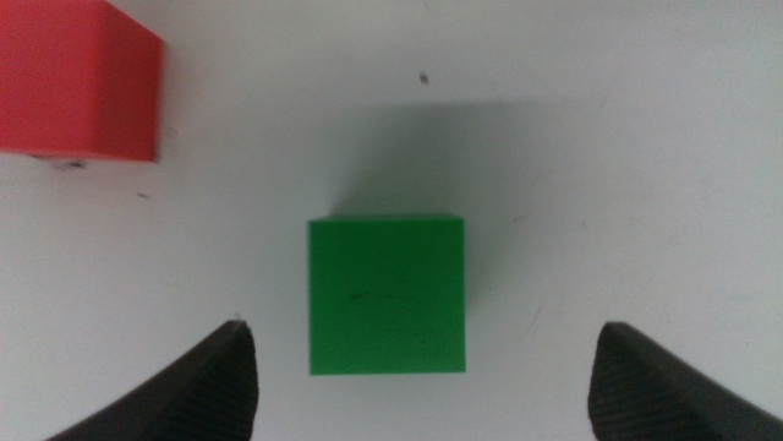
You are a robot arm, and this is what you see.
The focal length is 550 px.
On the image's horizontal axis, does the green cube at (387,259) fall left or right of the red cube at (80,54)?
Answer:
right
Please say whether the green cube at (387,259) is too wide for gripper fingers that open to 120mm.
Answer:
No
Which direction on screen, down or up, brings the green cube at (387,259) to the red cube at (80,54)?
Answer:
up
